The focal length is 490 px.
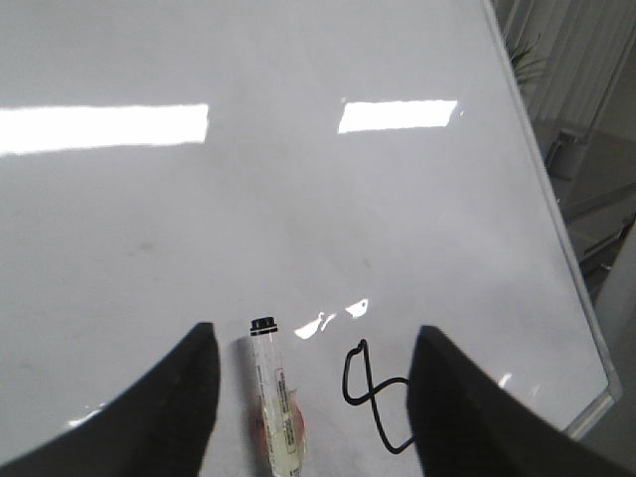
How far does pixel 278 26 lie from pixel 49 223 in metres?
0.217

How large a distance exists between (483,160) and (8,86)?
1.375ft

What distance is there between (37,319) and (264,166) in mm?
161

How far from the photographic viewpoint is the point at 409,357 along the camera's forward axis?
37.3cm

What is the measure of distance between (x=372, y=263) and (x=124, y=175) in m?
0.189

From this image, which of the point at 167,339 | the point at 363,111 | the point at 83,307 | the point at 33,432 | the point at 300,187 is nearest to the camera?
the point at 33,432

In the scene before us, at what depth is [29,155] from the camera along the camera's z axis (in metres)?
0.238

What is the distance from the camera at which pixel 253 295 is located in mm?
301

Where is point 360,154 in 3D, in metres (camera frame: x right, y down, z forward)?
(0.034, -0.052, 0.394)

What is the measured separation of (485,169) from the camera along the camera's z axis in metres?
0.507

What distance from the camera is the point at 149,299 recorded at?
0.260 m

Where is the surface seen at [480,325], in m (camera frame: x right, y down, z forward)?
(0.145, 0.096, 0.440)

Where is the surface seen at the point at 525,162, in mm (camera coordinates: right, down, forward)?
(238, -65, 567)

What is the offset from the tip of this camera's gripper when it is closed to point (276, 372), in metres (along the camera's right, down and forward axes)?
(-0.023, 0.051, 0.154)

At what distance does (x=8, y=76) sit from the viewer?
0.781ft

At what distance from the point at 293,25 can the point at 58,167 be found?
0.685ft

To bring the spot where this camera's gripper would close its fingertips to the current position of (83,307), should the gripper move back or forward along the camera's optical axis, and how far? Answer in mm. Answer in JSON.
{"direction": "forward", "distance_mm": 123}

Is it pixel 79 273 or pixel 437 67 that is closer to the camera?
pixel 79 273

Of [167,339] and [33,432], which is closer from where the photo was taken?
[33,432]

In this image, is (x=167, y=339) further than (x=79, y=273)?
Yes

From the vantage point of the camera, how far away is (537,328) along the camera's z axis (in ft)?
1.634

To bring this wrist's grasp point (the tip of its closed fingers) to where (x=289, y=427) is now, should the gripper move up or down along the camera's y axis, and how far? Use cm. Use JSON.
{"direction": "down", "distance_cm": 8.1}

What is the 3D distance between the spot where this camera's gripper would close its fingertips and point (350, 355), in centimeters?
23.0

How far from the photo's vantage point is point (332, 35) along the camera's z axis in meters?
0.402

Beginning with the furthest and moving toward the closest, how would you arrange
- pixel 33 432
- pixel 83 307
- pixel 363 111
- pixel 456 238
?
1. pixel 456 238
2. pixel 363 111
3. pixel 83 307
4. pixel 33 432

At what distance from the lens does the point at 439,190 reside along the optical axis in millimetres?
450

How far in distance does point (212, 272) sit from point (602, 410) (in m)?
0.474
